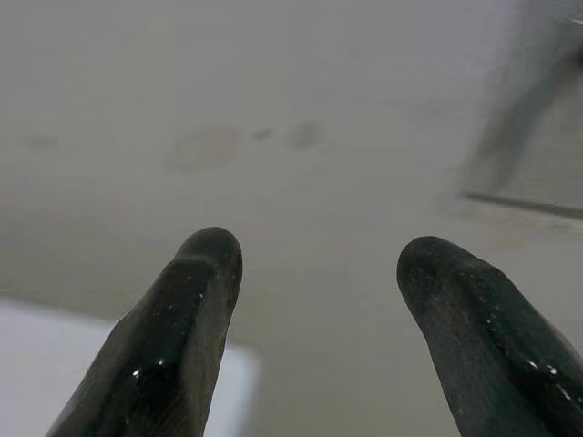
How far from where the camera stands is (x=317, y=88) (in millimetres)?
325

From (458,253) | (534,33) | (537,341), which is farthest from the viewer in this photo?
(534,33)

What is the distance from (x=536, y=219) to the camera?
1.085 feet

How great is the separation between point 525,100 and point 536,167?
2.28 inches

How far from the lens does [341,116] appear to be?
13.01 inches

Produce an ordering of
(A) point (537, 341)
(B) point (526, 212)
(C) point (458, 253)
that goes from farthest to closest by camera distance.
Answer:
(B) point (526, 212)
(C) point (458, 253)
(A) point (537, 341)

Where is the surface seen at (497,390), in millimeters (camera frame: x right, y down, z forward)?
(34, 29, 62)

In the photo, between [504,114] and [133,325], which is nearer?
[133,325]

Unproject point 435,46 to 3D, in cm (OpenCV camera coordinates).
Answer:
(11.1, -13.3, 29.5)

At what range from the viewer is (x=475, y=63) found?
0.960 ft

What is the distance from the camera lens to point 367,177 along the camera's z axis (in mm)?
347

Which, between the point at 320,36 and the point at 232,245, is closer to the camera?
the point at 232,245

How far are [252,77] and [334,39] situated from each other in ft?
0.255

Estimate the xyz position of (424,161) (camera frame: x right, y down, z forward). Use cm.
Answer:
(11.3, -4.7, 33.0)

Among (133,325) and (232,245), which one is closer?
(133,325)

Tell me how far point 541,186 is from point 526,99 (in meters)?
0.076

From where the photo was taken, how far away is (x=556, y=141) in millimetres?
302

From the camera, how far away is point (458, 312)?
0.074 metres

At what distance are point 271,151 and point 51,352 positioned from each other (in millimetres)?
240

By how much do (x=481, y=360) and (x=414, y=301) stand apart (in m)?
0.031

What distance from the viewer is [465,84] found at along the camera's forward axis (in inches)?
11.80

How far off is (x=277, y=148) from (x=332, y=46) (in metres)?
0.101

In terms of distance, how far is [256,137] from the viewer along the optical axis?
0.352 metres
